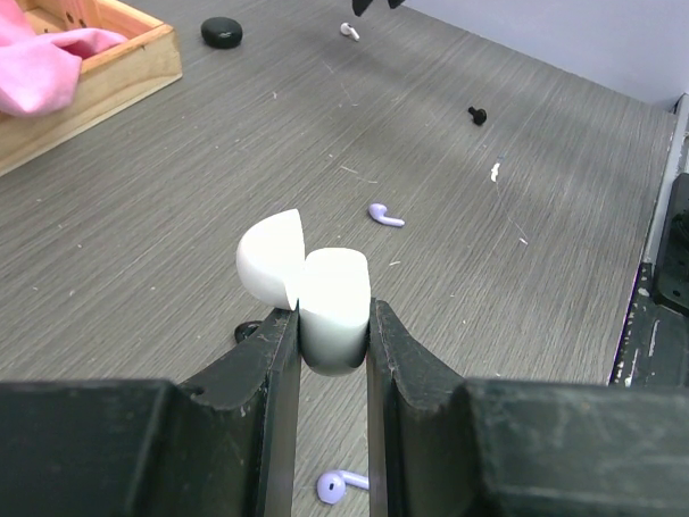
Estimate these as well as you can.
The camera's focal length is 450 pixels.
Operator: what is distance between the spot at (623, 334) and the black earbud at (478, 114)
Report lengths in metres.
Robot: approx. 0.277 meters
Operator: In the actual world, the lilac earbud at (380, 214) is how far from the spot at (183, 256)? Report lengths in metres.
Robot: approx. 0.163 meters
Operator: In terms of distance from the camera, does the black earbud at (478, 114) exceed the lilac earbud at (380, 214)?
Robot: yep
Operator: From where the camera is, is the spot at (31, 148) the more distant one compared to the white charging case at (334, 288)?
Robot: yep
Operator: Need depth of the spot at (615, 147) from the camera. Report lengths in metres.
Robot: approx. 0.511 meters
Operator: Which is nearest the camera out of the spot at (106, 183) and the spot at (8, 69)?
Robot: the spot at (8, 69)
Operator: Camera distance of the spot at (183, 256)? Report lengths in metres.
Robot: approx. 0.335 meters
